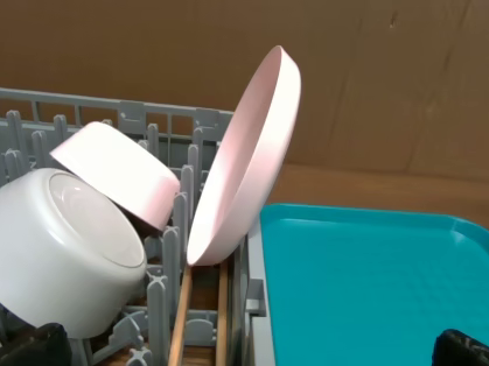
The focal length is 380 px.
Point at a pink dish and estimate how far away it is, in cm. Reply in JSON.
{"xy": [243, 192], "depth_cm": 22.4}
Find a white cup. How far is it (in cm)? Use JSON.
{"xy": [50, 243], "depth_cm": 20.1}
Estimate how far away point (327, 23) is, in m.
0.512
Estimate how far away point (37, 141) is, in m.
0.401
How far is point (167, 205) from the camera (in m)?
0.325
